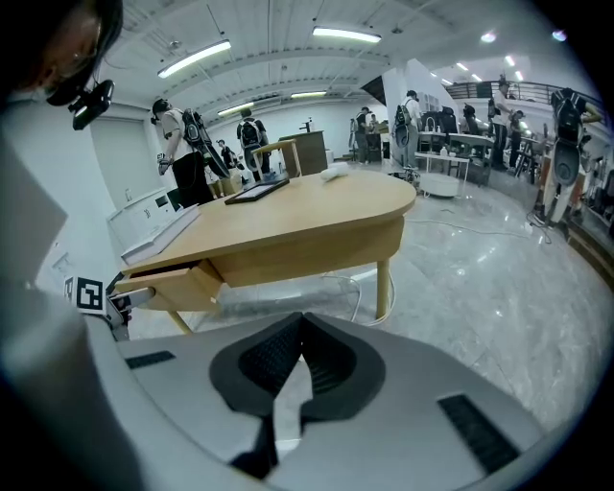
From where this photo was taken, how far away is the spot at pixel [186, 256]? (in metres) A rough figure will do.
0.22 metres
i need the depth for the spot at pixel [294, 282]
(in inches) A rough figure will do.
28 inches
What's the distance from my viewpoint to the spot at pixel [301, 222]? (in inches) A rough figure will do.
9 inches
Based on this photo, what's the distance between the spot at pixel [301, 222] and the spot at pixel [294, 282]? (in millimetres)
532 millimetres
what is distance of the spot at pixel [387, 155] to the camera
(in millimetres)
2990 millimetres
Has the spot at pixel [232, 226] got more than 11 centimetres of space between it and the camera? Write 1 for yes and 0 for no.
1
